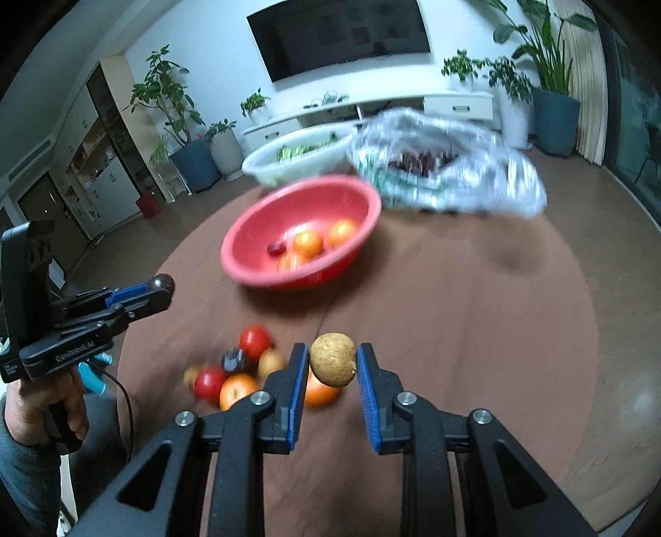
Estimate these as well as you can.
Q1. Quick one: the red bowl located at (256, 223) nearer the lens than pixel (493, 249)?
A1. No.

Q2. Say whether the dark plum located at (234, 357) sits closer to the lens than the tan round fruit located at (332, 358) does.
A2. No.

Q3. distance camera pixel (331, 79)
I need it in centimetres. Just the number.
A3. 158.7

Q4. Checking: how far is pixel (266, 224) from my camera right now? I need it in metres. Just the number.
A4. 0.342

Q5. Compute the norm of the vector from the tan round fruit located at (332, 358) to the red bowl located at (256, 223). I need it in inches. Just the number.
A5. 10.8

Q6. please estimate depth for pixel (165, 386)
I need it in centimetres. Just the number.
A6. 24.0

